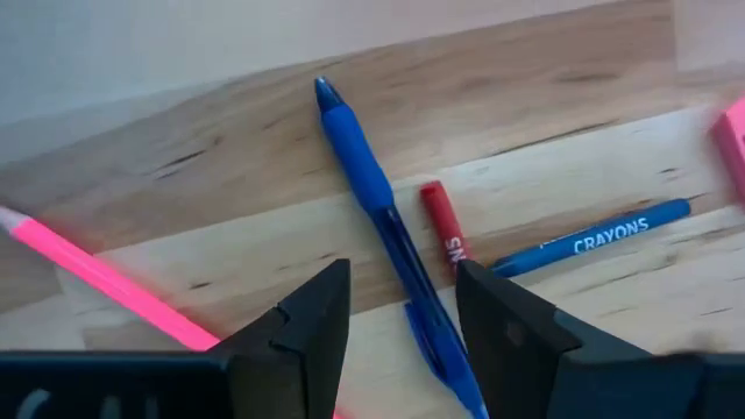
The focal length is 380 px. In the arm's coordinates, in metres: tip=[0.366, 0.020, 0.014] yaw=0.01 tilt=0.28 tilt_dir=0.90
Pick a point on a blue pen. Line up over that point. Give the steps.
Blue pen: pixel (384, 221)
Going straight down, the gripper lands at: (392, 259)
Gap right in the picture ≈ -0.004 m
Gap up in the picture ≈ 0.013 m
Picture right, in the arm's axes = (cos(yaw), sin(yaw)) = (cos(0.01), sin(0.01)) = (1.000, 0.010)
Picture up, in the arm's axes = (-sin(yaw), cos(yaw)) = (-0.010, 1.000)
Move = gap right × picture right + gap up × picture up = -0.004 × (1.000, 0.010) + 0.013 × (-0.010, 1.000) = (-0.004, 0.013) m
Target = tip + move = (0.366, 0.020) + (-0.004, 0.013) = (0.362, 0.033) m
Distance to move = √((-0.004)² + 0.013²) = 0.014 m
Lined up before moving (within 0.02 m)? 0.014 < 0.02, so yes
